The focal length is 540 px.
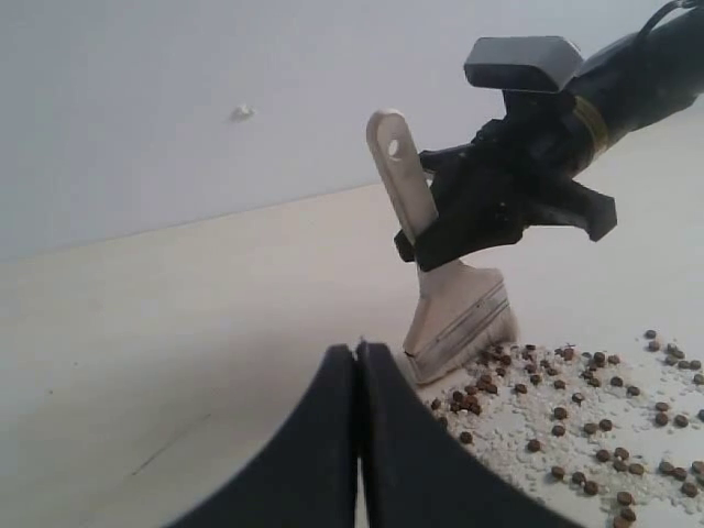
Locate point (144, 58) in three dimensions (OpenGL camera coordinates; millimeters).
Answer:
(-211, 186, -561)

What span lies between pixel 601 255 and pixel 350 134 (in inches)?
12.93

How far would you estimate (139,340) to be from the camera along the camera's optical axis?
468mm

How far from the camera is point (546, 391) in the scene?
391mm

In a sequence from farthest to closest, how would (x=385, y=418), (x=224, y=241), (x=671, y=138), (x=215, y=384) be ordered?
(x=671, y=138)
(x=224, y=241)
(x=215, y=384)
(x=385, y=418)

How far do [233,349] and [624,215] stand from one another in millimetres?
458

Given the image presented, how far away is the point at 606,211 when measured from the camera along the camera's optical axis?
316 mm

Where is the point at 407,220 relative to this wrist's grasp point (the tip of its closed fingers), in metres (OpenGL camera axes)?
(0.034, 0.044, -0.217)

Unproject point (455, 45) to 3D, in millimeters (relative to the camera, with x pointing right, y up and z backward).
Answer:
(135, 248, -697)

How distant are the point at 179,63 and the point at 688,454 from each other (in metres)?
0.557

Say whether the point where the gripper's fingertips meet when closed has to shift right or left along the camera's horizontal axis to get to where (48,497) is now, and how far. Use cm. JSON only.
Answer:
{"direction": "left", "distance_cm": 18.8}

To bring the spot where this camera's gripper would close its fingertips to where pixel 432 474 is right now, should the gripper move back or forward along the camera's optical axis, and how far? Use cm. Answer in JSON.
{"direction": "back", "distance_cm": 5.1}

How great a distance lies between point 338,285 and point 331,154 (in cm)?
23.0

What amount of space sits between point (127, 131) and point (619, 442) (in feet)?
1.756

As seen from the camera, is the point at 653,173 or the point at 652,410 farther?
the point at 653,173

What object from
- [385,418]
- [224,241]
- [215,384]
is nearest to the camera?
[385,418]

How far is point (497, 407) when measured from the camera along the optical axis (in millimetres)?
380

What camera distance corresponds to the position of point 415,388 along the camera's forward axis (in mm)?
401

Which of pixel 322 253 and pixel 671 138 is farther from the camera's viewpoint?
pixel 671 138

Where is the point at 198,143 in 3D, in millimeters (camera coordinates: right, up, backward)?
(-174, 110, -623)

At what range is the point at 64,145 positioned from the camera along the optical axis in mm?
568

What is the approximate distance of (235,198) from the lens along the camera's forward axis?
671mm

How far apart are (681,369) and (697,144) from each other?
52.8 cm

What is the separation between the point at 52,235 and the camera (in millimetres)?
604

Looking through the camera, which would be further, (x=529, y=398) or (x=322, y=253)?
(x=322, y=253)

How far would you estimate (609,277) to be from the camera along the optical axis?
512 mm

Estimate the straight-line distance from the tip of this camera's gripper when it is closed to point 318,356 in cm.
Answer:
32.4
